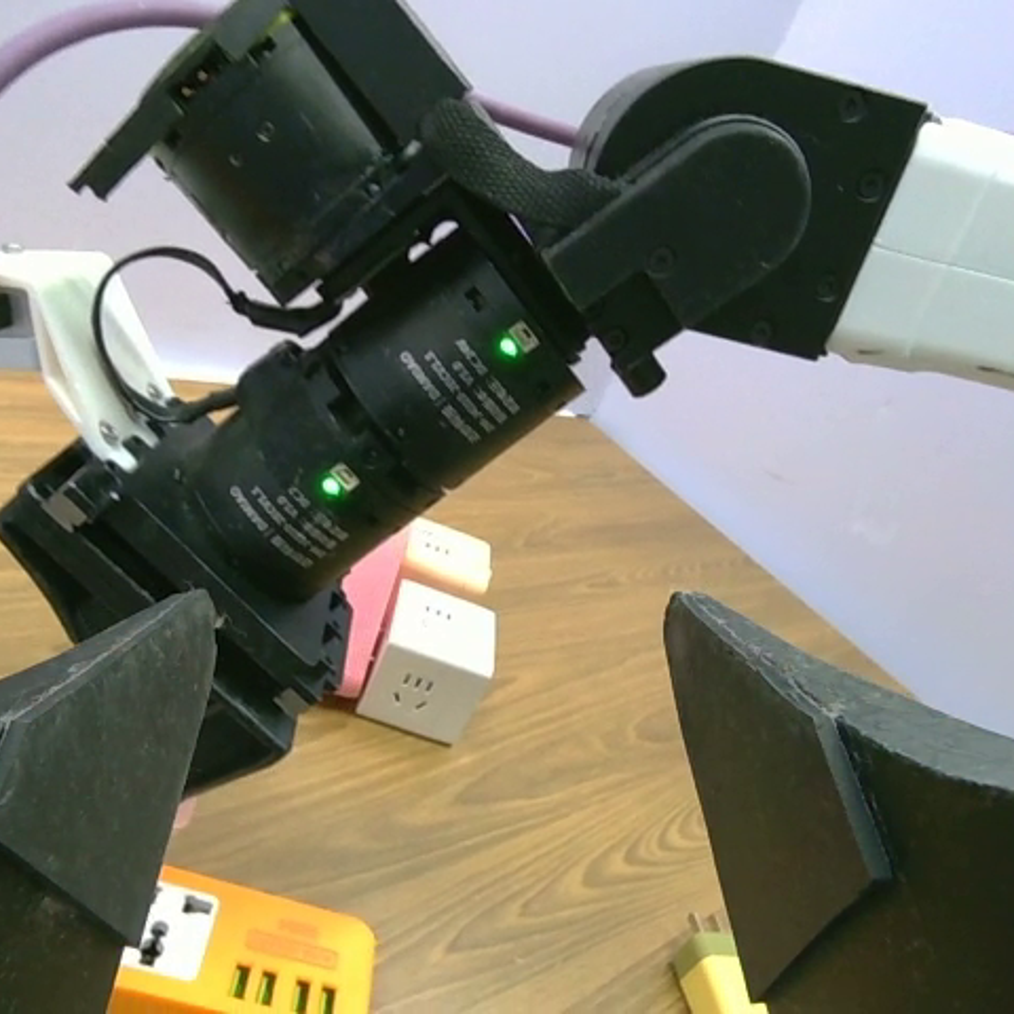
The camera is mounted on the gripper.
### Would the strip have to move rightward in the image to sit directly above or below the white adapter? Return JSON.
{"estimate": "yes"}

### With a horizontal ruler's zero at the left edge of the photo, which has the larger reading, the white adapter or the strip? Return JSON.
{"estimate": "the white adapter"}

